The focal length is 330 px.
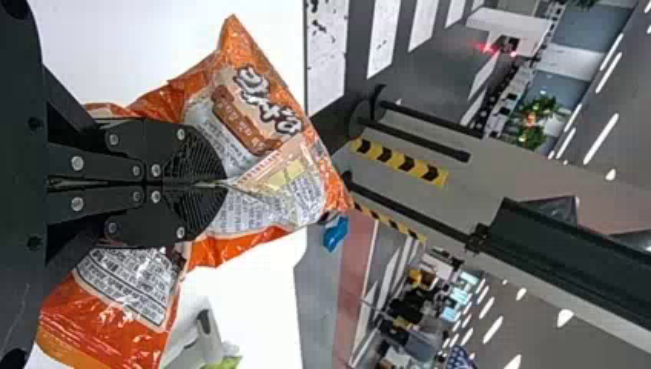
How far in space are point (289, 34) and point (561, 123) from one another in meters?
13.78

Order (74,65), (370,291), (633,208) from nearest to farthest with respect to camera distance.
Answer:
(74,65) < (633,208) < (370,291)

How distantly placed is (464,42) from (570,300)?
138.11 inches

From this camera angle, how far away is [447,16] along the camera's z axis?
3443 millimetres

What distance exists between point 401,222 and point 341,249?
105.1cm

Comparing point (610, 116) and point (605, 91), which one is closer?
point (610, 116)

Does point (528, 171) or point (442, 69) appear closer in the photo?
point (528, 171)

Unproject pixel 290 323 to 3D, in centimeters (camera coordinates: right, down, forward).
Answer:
(-12.4, 50.4, 118.9)

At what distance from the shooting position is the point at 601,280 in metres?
1.37

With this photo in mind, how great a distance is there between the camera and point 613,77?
8598mm

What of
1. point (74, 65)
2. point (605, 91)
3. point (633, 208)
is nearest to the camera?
point (74, 65)

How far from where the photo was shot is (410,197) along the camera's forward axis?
7.904 ft

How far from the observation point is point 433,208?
2.30 metres

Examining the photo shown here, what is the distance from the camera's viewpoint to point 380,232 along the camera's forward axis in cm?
482.8

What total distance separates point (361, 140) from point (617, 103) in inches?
294.34

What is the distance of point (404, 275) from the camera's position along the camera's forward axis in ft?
29.75

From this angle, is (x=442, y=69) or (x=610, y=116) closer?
(x=442, y=69)

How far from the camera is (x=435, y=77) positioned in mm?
3988

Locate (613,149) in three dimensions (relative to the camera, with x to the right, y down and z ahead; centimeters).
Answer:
(510.5, -58.7, 585.3)

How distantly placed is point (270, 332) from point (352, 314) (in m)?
4.78

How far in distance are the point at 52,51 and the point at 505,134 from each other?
10.76 meters

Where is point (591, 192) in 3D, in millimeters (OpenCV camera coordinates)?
(1877, 70, 2326)

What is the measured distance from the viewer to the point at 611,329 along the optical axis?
221.0 cm
